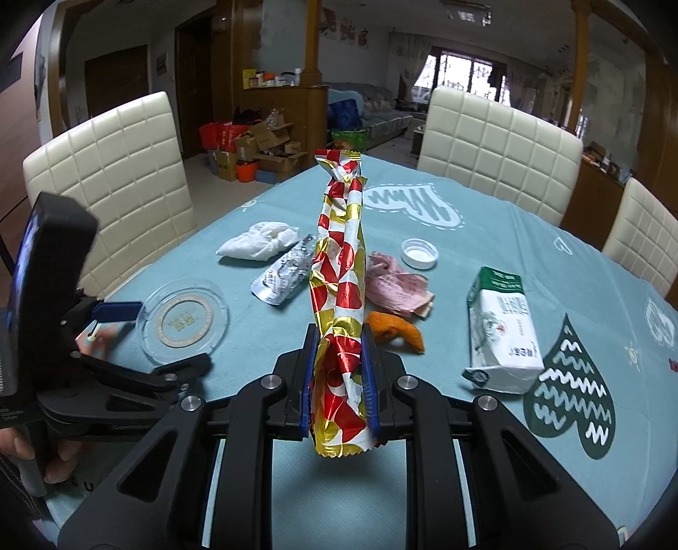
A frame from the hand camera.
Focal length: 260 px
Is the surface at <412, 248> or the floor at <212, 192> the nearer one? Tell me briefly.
The surface at <412, 248>.
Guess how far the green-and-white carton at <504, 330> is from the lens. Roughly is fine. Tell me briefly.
Approximately 16 cm.
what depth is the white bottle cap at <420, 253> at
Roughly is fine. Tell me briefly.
About 27 cm.
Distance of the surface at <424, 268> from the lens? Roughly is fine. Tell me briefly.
The depth is 26 cm.
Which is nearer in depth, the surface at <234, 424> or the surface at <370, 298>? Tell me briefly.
That would be the surface at <234, 424>.
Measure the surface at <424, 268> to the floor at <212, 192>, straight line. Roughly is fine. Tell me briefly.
That's roughly 226 cm.
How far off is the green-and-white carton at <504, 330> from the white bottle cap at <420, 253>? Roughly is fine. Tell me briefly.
It comes to 13 cm.
